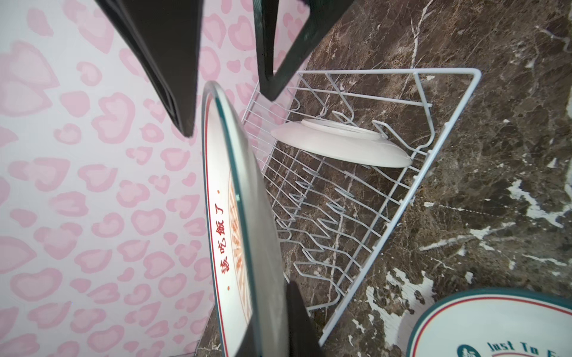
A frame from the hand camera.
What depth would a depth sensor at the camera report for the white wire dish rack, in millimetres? Roughly 377 mm.
